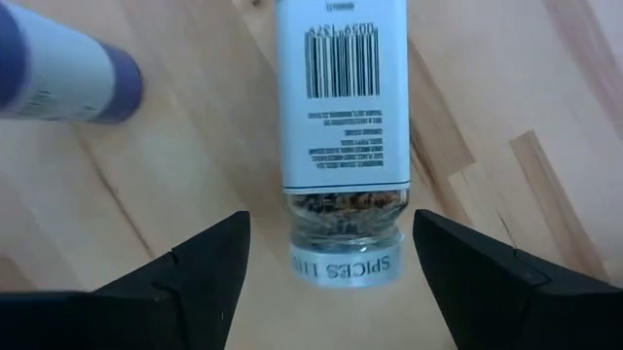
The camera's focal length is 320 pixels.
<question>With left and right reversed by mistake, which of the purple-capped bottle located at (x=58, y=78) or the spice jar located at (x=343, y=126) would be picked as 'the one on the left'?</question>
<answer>the spice jar</answer>
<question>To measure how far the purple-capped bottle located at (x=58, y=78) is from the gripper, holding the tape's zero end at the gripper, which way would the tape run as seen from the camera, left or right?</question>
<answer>left</answer>
